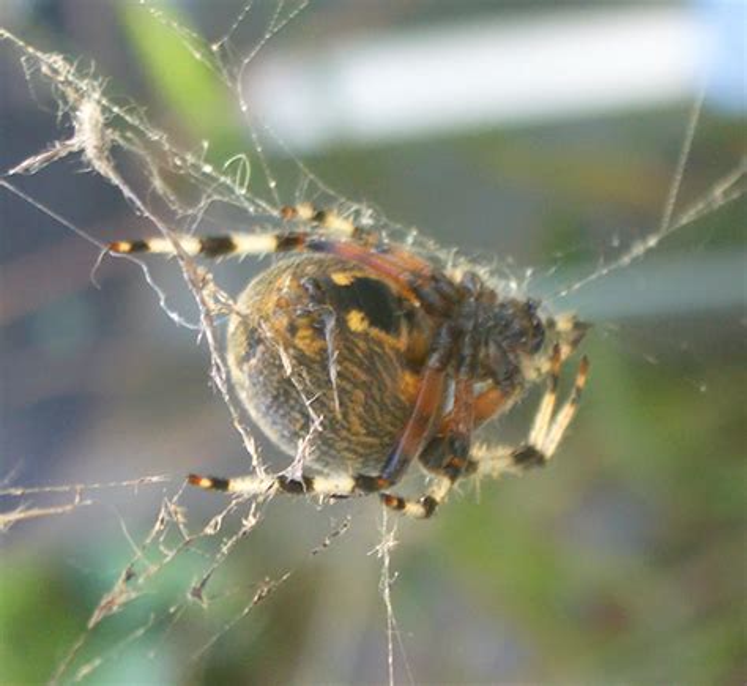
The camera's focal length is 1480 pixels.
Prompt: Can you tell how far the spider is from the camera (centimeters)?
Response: 6.8 cm

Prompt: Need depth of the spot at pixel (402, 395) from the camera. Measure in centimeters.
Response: 7.0 cm

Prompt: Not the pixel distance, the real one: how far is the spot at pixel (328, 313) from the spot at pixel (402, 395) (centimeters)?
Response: 0.6 cm

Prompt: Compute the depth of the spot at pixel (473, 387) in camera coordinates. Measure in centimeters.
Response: 7.2 cm

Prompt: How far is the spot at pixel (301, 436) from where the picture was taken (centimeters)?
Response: 6.8 cm

